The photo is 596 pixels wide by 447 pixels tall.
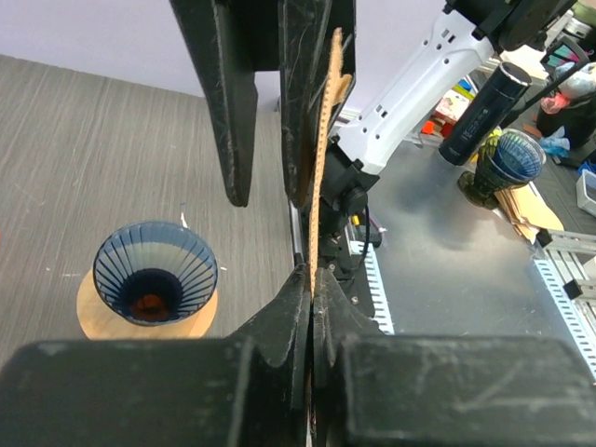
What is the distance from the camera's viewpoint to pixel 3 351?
39.8cm

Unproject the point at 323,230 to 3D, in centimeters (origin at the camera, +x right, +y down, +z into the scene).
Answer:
(3.8, 1.0, 58.6)

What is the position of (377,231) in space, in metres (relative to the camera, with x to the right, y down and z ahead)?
(0.130, 0.013, 0.647)

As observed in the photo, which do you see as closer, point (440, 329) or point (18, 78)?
point (440, 329)

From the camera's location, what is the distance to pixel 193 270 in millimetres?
372

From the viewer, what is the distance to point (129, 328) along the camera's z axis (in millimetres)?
350

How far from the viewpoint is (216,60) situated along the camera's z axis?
150 mm

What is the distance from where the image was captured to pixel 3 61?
0.637 metres

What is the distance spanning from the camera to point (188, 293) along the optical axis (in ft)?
1.221

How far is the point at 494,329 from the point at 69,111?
0.720 metres

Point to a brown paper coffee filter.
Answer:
[321, 168]

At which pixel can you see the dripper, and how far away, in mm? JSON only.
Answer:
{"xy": [155, 272], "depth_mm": 388}

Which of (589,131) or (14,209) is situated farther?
(589,131)

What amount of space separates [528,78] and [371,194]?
359mm

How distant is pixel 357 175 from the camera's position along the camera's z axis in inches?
19.30

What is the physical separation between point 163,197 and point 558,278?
697mm

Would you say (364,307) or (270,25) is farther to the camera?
(364,307)

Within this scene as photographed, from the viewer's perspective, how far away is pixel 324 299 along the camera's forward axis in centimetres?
10.7

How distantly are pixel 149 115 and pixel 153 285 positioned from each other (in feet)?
1.223
